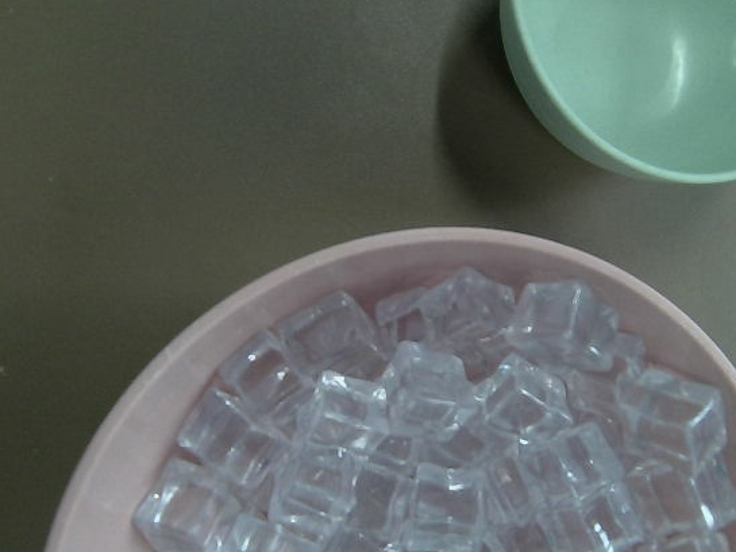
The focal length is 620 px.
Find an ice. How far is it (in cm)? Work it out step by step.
Pixel: (562, 325)
Edges: (514, 316), (616, 330)
Apparent size = sqrt((616 - 514)^2 + (330 - 316)^2) = 103 px
Physical size ≈ 2.9 cm
Depth = focal length * physical size / apparent size = 620 * 2.9 / 103 = 17.5 cm
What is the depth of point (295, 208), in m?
0.25
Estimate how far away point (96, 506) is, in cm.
16.2
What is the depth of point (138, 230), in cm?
23.8
